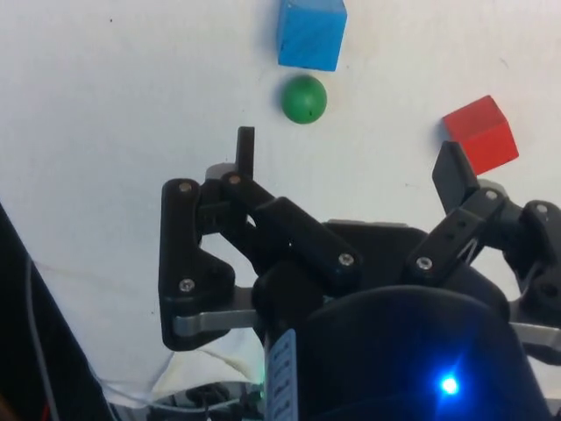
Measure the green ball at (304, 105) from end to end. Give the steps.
True span ≈ 4.2 cm
Edges: (304, 75), (304, 123)
Span in pixels = 123 - 75 = 48 px
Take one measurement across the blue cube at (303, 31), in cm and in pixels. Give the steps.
True span ≈ 5.2 cm
Edges: (278, 28), (342, 36)
Span in pixels = √((342 - 278)² + (36 - 28)²) = 64 px
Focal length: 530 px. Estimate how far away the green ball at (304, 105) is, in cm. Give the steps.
Depth = focal length · true span / span in pixels = 530 · 4.2 / 48 = 46.4 cm
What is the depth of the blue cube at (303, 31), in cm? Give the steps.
Depth = focal length · true span / span in pixels = 530 · 5.2 / 64 = 43.1 cm
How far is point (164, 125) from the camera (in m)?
0.537
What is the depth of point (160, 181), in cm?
58.5
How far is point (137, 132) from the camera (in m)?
0.542
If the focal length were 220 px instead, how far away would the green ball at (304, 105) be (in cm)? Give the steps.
Depth = focal length · true span / span in pixels = 220 · 4.2 / 48 = 19.2 cm
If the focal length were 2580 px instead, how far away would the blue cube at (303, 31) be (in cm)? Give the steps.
Depth = focal length · true span / span in pixels = 2580 · 5.2 / 64 = 209.6 cm
